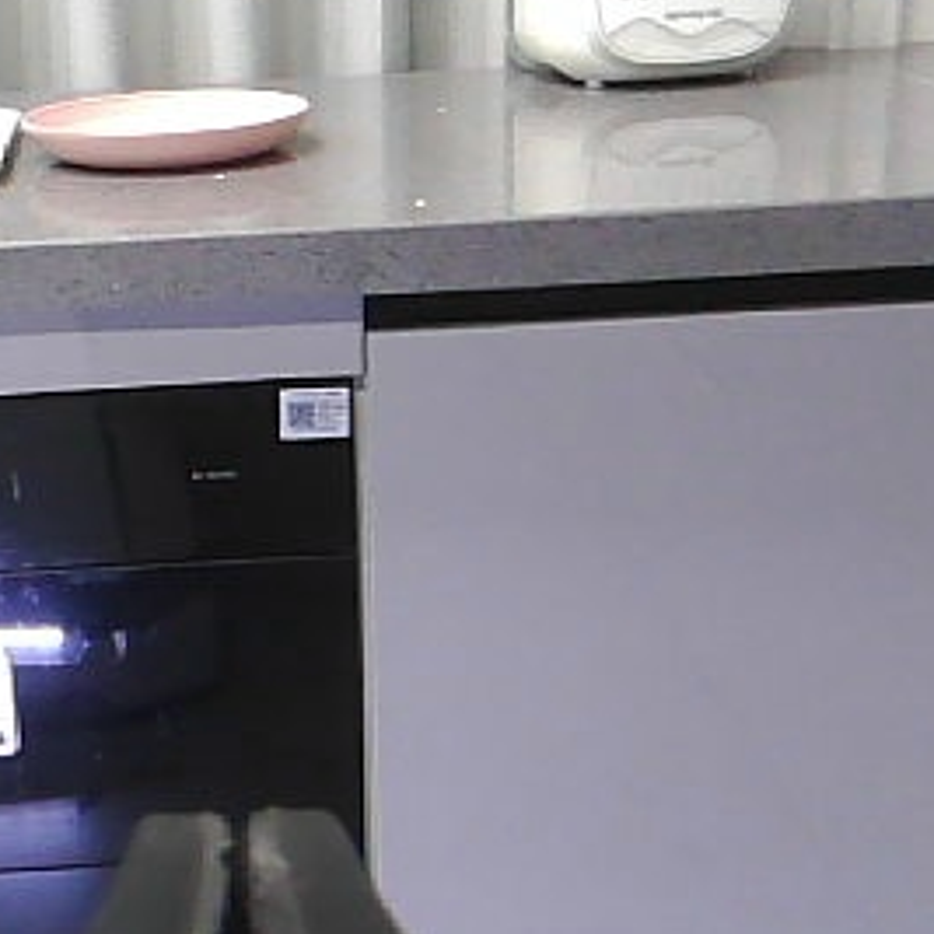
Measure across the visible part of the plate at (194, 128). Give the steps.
Physical size ≈ 17.4 cm
Edge pixels: (30, 136), (299, 123)
Size in the image = √((299 − 30)² + (136 − 123)²) = 269 px
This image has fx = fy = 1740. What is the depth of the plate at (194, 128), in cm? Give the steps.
Distance = focal length × physical size ÷ size in the image = 1740 × 17.4 ÷ 269 = 112.6 cm
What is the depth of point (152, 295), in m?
0.946
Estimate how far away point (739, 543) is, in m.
1.017
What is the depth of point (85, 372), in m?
0.974
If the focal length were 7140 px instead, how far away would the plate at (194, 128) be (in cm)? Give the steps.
Distance = focal length × physical size ÷ size in the image = 7140 × 17.4 ÷ 269 = 461.8 cm
